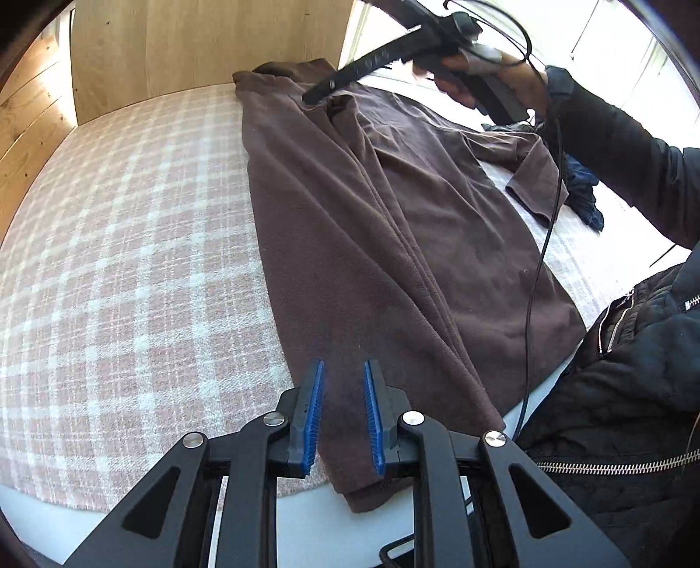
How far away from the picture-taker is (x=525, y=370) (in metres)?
0.197

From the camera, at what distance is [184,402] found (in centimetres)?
13.5

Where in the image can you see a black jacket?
[635, 393]

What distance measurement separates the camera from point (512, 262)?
25.3cm

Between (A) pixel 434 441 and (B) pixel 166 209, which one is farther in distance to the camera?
(B) pixel 166 209

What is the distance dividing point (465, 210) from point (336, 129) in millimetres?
173

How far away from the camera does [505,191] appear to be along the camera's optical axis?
344mm

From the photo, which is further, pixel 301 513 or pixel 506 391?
pixel 506 391

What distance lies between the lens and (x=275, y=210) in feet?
0.665

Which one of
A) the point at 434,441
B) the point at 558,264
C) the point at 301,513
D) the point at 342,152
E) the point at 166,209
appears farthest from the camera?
the point at 558,264

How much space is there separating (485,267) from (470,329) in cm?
7.9

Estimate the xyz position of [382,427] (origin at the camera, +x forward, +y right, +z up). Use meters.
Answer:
(0.072, 0.011, -0.038)

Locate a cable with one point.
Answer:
[540,264]

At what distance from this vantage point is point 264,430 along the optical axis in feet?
0.222

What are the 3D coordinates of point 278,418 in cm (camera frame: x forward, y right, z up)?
(7.4, -2.0, -3.7)

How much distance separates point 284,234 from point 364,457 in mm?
161

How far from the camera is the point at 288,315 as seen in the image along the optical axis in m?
0.170

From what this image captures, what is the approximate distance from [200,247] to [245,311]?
70 mm

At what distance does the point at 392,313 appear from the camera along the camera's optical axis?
0.589 feet
